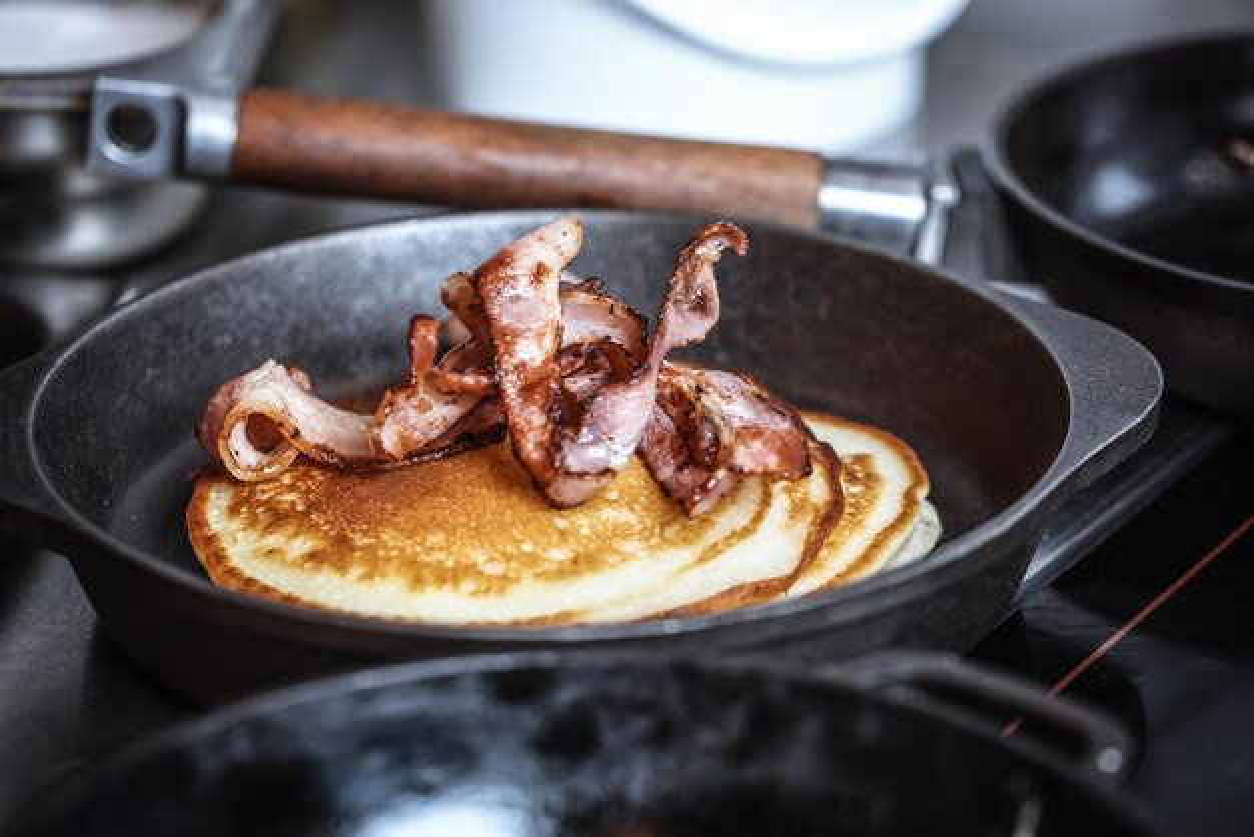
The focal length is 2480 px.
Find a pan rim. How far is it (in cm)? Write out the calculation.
Pixel: (567, 633)
Opposite edges: (39, 457), (1048, 497)
Size in the image = √((1048 − 39)² + (497 − 457)²) = 1010 px
Physical size ≈ 21.7 cm
Depth = focal length × physical size ÷ size in the image = 2480 × 21.7 ÷ 1010 = 53.3 cm
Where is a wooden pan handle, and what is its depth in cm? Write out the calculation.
Pixel: (509, 163)
Opposite edges: (241, 139), (818, 187)
Size in the image = √((818 − 241)² + (187 − 139)²) = 579 px
Physical size ≈ 17.9 cm
Depth = focal length × physical size ÷ size in the image = 2480 × 17.9 ÷ 579 = 76.7 cm
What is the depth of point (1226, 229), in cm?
81.8
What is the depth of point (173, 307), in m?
0.681
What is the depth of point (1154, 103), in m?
0.893
